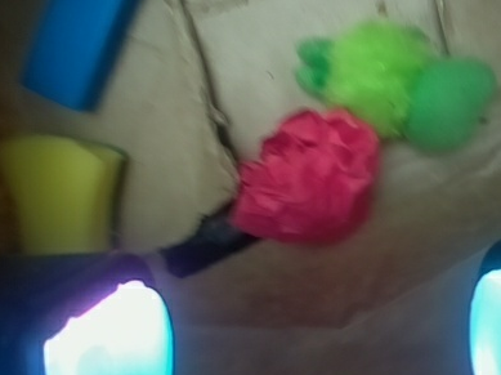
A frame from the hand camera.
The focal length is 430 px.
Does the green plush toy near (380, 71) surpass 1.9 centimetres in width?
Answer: yes
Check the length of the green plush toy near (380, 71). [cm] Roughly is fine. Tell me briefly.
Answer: close to 8 centimetres
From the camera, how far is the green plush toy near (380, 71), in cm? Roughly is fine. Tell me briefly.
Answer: Close to 16 centimetres.
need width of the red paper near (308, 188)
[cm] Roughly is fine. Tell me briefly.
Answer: roughly 5 centimetres
